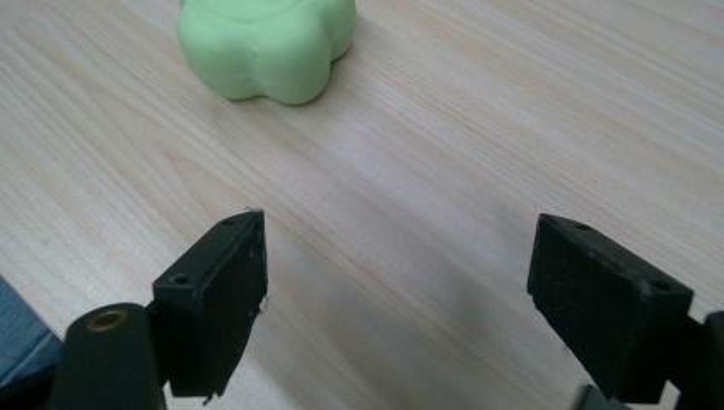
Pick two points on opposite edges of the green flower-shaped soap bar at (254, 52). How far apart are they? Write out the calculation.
Actual span ≈ 5.8 cm
Opposite edges: (183, 52), (344, 52)
Span in pixels = 344 - 183 = 161 px
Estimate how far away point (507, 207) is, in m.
0.135
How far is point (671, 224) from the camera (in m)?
0.133
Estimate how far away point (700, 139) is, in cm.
14.3
